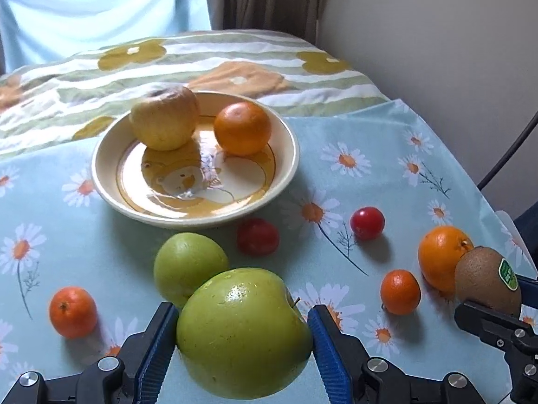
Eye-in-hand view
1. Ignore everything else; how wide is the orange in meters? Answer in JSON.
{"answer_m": 0.056}
